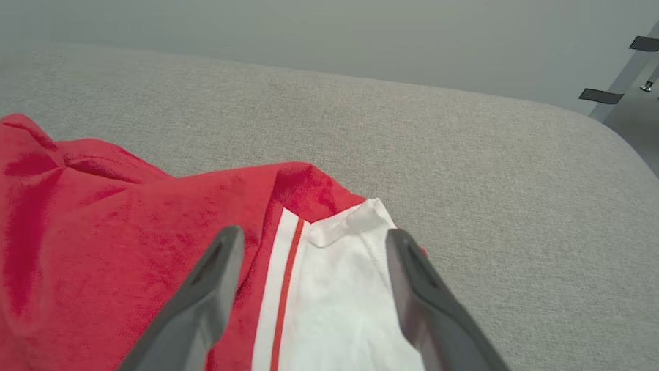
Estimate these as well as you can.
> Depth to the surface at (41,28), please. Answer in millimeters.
642 millimeters
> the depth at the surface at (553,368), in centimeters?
20.6 centimeters
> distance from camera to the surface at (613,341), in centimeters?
22.4 centimeters
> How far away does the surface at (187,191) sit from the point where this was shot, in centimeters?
18.3 centimeters
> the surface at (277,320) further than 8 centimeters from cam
yes
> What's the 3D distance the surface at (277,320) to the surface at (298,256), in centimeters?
3.4 centimeters
